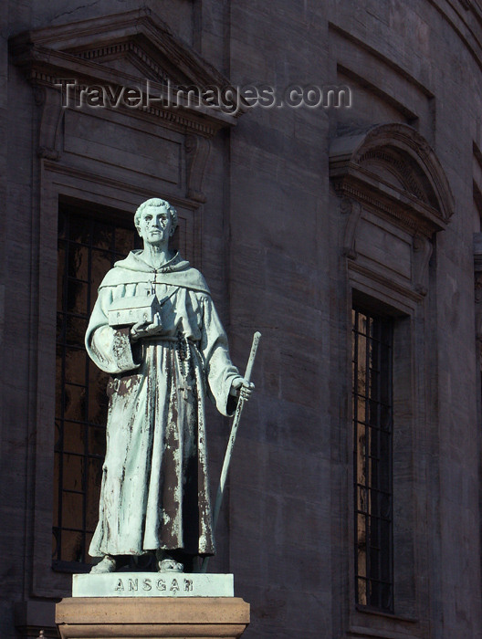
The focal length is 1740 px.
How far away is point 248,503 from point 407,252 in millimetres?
6200

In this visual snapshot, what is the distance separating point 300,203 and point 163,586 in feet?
35.8

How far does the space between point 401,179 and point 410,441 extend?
3.84 metres

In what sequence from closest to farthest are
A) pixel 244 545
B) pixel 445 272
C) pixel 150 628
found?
pixel 150 628
pixel 244 545
pixel 445 272

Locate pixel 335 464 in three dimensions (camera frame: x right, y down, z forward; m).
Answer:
(1.22, 1.87, 22.44)

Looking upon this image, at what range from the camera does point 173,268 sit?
42.2 feet

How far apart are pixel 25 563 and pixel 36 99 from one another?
4.97 m

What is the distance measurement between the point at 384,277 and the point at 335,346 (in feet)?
6.16

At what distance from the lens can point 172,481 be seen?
484 inches

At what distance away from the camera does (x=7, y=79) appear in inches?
723

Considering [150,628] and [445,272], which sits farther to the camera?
[445,272]

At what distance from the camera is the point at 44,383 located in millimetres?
18125

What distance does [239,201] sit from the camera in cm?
2112

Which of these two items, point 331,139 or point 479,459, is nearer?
point 331,139

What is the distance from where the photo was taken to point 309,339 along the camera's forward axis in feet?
72.0

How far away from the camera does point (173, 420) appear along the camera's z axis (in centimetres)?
1239

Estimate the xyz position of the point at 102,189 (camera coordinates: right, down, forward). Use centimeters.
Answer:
(-154, -145, 1938)

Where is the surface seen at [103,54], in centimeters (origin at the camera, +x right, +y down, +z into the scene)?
(-155, -299, 1959)

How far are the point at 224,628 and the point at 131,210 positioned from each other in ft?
28.7

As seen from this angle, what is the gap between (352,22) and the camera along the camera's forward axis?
2434cm

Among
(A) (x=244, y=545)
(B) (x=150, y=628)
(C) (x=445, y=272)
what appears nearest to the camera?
(B) (x=150, y=628)

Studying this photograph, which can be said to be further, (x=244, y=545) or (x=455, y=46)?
(x=455, y=46)

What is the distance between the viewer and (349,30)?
24.2 m
